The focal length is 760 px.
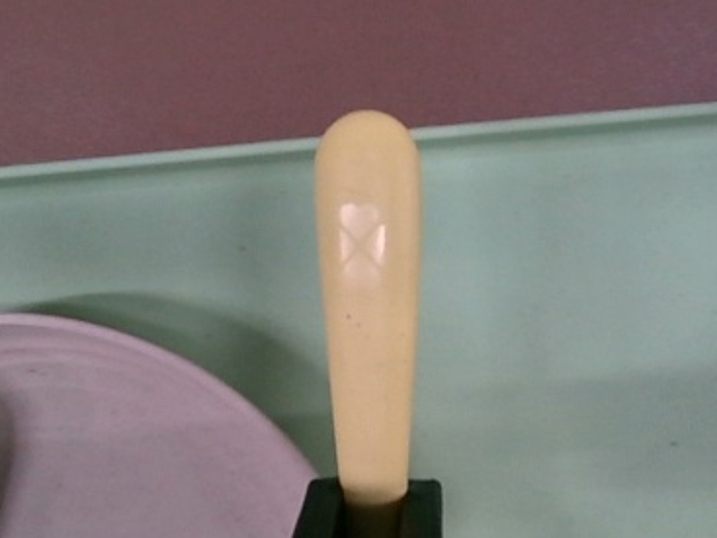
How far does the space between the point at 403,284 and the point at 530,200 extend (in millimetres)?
88

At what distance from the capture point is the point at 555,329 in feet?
0.701

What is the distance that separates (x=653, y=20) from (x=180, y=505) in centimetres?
19.5

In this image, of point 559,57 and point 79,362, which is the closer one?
point 559,57

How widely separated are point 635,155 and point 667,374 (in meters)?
0.063

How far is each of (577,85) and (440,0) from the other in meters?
0.045

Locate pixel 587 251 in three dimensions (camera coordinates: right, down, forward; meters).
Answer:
(0.065, -0.005, 0.210)

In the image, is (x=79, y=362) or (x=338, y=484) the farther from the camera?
(x=79, y=362)

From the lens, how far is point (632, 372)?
213mm

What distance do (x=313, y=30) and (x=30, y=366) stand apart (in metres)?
0.127

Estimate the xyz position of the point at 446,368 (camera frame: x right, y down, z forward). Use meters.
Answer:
(0.026, 0.029, 0.219)

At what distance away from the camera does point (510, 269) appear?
0.699 feet

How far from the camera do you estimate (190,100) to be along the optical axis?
0.221 metres

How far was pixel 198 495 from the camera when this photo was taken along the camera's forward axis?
0.229m

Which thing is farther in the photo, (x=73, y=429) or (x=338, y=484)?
(x=73, y=429)

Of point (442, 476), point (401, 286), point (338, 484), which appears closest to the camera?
point (401, 286)

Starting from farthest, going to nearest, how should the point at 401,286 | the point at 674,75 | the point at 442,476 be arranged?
the point at 442,476 → the point at 674,75 → the point at 401,286

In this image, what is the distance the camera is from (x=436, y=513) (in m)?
0.144

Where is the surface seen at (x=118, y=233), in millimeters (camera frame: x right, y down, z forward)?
(-69, -10, 226)

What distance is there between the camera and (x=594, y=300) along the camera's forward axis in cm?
21.1

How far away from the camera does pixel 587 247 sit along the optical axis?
20.9 cm

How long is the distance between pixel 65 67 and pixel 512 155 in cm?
13.1

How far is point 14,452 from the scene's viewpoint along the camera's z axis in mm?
234
